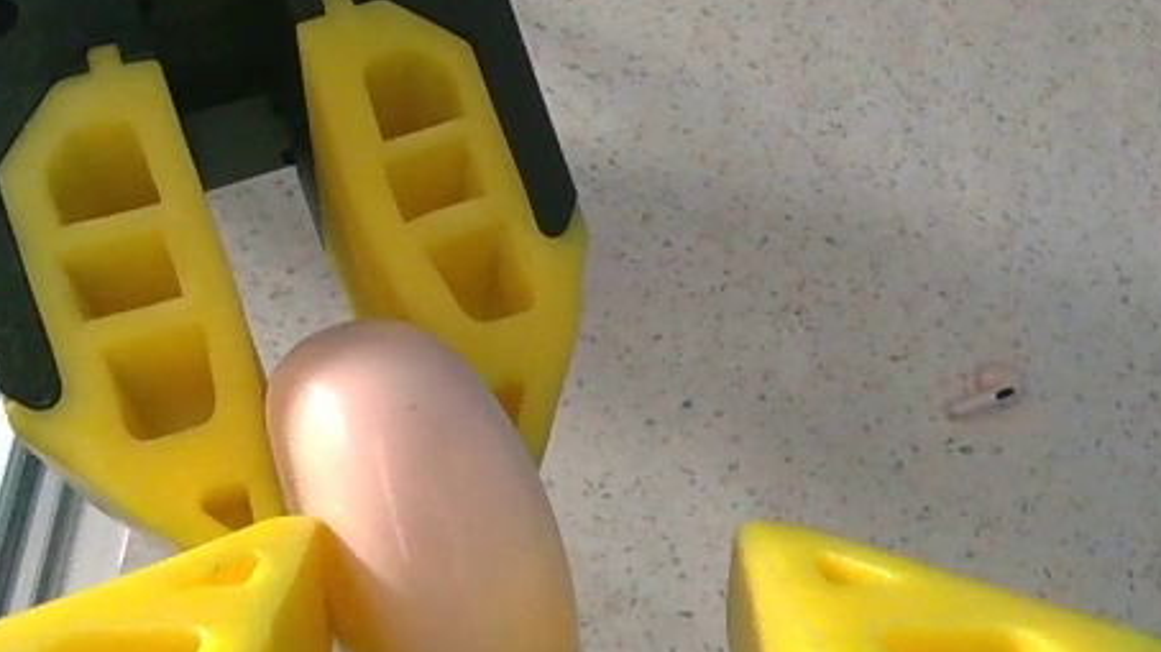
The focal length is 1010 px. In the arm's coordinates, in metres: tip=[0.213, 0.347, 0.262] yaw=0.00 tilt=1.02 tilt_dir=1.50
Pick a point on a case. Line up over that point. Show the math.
Case: pixel (430, 576)
Going straight down, the gripper lands at: (537, 571)
Error right in the image ≈ -0.010 m
Error up in the image ≈ -0.002 m
Image right, in the arm's axes = (cos(yaw), sin(yaw)) = (cos(0.00), sin(0.00)) = (1.000, 0.000)
Image up, in the arm's axes = (-sin(yaw), cos(yaw)) = (0.000, 1.000)
Move = error right · image right + error up · image up = -0.010 · (1.000, 0.000) + (-0.002) · (0.000, 1.000) = (-0.010, -0.002) m
Goal = tip + move = (0.213, 0.347) + (-0.010, -0.002) = (0.203, 0.345) m
Length of the move = √((-0.010)² + (-0.002)²) = 0.010 m
Lined up before moving (within 0.02 m)? 0.010 < 0.02, so yes
